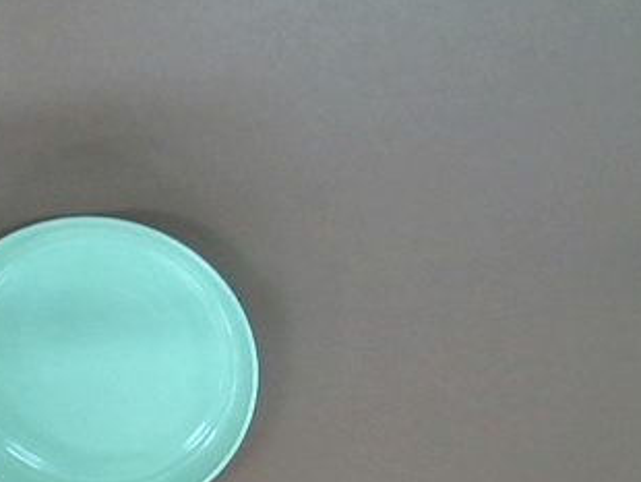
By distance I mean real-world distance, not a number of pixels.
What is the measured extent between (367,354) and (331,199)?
0.333 feet

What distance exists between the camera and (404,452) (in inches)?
20.80

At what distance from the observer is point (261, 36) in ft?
1.497

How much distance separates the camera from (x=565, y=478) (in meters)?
0.550

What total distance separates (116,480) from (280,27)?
0.968ft

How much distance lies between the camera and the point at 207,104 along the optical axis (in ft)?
1.509

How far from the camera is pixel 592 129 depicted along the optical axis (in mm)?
497

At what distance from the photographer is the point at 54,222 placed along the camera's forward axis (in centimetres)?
43.6

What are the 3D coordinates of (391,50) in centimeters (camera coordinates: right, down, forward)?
(3.8, -10.5, 46.9)

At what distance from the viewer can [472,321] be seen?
1.687 ft

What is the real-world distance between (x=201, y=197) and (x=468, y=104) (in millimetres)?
162

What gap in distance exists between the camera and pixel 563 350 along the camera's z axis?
52.8 centimetres

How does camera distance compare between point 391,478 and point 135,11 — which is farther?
point 391,478

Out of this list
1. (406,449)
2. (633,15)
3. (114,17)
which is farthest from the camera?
(406,449)

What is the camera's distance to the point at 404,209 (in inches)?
19.34

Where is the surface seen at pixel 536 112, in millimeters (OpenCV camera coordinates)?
(122, -72, 490)

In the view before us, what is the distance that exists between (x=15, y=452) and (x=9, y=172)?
0.581 feet

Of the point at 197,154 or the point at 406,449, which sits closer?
the point at 197,154

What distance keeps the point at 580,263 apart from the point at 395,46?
0.175m

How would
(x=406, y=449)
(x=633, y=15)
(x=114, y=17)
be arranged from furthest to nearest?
(x=406, y=449)
(x=633, y=15)
(x=114, y=17)

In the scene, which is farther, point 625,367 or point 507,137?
point 625,367

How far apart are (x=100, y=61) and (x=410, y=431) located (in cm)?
29.9

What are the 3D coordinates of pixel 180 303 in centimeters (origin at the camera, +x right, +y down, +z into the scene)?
(-8.5, 3.8, 48.0)
